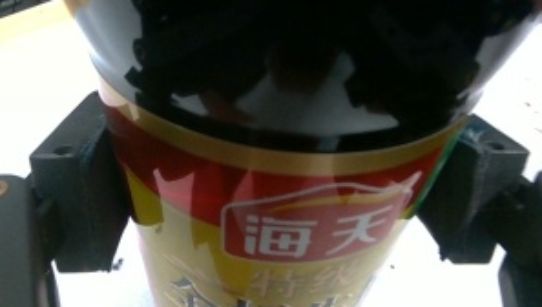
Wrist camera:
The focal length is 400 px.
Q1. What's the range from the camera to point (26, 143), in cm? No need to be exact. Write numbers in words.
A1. Twenty-six centimetres.

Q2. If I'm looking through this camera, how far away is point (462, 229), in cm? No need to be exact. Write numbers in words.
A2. Nine centimetres.

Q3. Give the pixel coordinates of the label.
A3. (276, 254)

